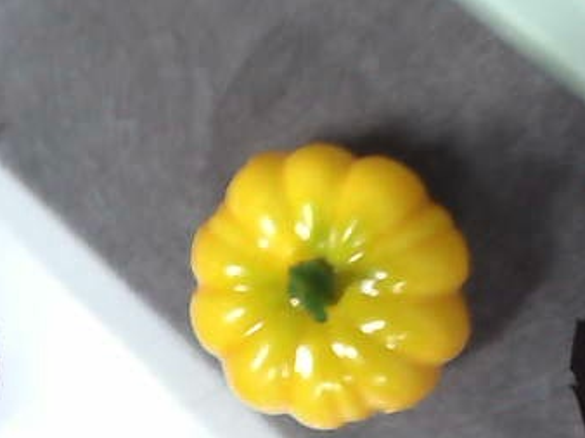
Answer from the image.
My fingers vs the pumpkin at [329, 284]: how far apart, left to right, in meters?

Close to 0.012 meters right.

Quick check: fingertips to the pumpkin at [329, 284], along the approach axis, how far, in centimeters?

Around 7.6 centimeters forward.

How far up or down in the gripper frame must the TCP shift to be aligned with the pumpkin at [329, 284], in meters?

The gripper should go 0.032 meters down.

